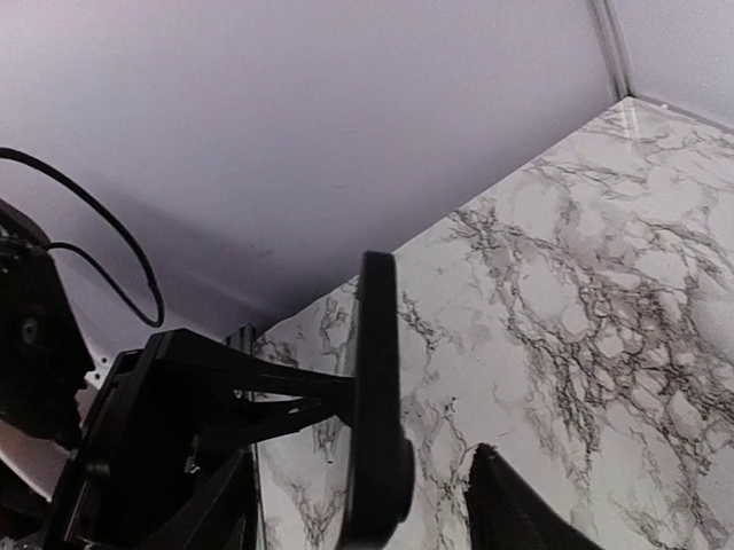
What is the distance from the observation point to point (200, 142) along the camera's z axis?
0.445 meters

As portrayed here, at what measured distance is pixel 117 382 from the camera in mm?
136

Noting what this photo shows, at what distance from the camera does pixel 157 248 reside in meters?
0.501

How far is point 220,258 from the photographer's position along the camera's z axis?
1.750 feet

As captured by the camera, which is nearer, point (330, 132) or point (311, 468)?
point (311, 468)

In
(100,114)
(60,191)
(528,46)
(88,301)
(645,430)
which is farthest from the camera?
(88,301)

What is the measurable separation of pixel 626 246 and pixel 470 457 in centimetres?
25.2

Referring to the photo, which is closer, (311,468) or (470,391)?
(470,391)

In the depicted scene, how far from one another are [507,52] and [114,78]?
515mm

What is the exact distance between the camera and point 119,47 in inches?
13.98

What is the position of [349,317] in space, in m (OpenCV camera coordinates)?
(-0.011, 0.057, 0.490)

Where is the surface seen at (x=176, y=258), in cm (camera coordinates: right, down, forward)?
(-25.5, -2.0, 51.7)

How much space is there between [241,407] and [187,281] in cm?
42.0

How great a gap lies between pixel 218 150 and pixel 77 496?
1.418ft

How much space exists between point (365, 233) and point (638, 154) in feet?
1.288

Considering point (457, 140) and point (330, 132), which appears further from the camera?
point (457, 140)

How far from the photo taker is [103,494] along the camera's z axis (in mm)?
105

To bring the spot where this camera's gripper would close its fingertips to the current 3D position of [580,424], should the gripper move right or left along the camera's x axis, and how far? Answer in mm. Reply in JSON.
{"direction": "right", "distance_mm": 169}

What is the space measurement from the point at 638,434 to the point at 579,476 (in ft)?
0.174

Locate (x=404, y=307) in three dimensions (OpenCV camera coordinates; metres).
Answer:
(0.053, 0.040, 0.450)

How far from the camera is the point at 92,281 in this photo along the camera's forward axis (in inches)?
19.55

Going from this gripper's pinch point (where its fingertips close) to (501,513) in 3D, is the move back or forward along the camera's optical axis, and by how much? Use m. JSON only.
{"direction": "back", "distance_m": 0.028}

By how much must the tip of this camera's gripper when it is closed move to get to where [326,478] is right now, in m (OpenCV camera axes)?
(-0.031, 0.145, 0.249)

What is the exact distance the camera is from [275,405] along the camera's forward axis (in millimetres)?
167

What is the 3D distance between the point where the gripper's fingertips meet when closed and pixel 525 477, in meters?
0.226

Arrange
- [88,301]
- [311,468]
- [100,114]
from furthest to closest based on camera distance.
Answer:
[88,301], [100,114], [311,468]

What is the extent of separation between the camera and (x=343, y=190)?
0.524 m
